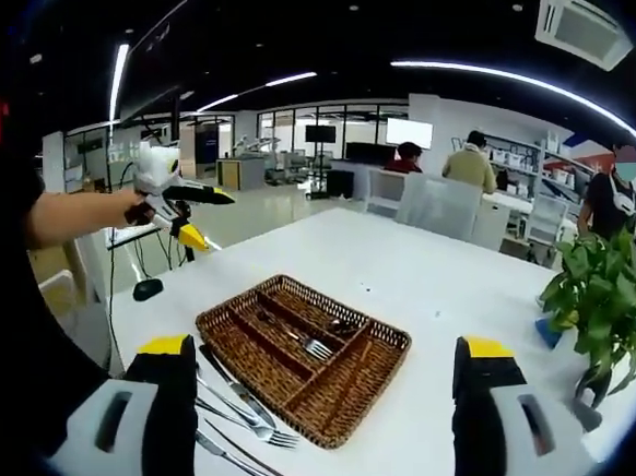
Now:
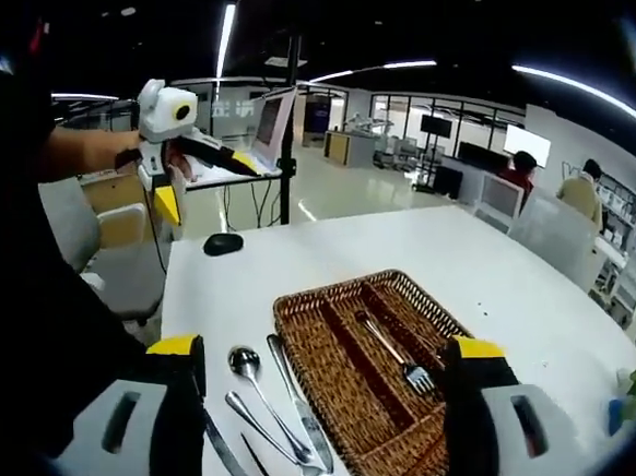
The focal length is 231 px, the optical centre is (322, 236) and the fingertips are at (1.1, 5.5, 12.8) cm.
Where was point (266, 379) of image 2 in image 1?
[208, 376]
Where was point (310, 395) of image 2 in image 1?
[241, 378]
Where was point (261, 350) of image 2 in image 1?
[198, 358]
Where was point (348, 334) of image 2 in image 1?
[254, 330]
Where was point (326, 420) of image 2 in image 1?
[257, 392]
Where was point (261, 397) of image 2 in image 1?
[209, 390]
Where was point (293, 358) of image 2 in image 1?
[221, 356]
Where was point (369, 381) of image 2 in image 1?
[278, 358]
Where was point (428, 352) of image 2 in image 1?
[318, 328]
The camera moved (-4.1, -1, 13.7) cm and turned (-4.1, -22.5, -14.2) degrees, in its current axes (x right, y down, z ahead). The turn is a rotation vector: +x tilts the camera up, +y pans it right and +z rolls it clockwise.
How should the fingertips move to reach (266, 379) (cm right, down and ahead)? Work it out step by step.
Match in image 1: (208, 376)
Lens distortion: significant, but it mostly cancels in the depth
Corrected for the turn = (208, 376) rotated by (4.1, 22.5, 14.2) degrees = (285, 323)
Disparity in y = 323 - 379 = -56 px
Pixels from centre = 323 - 236 = 87 px
Depth = (focal length * move down - pixels from centre * move ahead) / disparity = (231 * (-1) - 87 * 13.7) / (-56) = (-231 - 1191.9) / (-56) = -1422.9 / (-56) = 25.4 cm
Right of the camera: about -7.3 cm
Down from the camera: about 18.8 cm
Offset = (right, down, depth) - fingertips = (-7.3, 18.8, 25.4) - (1.1, 5.5, 12.8) = (-8.4, 13.3, 12.6) cm
Between the fingers? no
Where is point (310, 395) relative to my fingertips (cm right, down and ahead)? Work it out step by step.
Match in image 1: (241, 378)
Lens distortion: too large to triangulate
Estimated depth: about 22.5 cm
Right of the camera: about -1.4 cm
Down from the camera: about 18.9 cm
Offset = (right, down, depth) - fingertips = (-1.4, 18.9, 22.5) - (1.1, 5.5, 12.8) = (-2.5, 13.4, 9.7) cm
Between the fingers? no
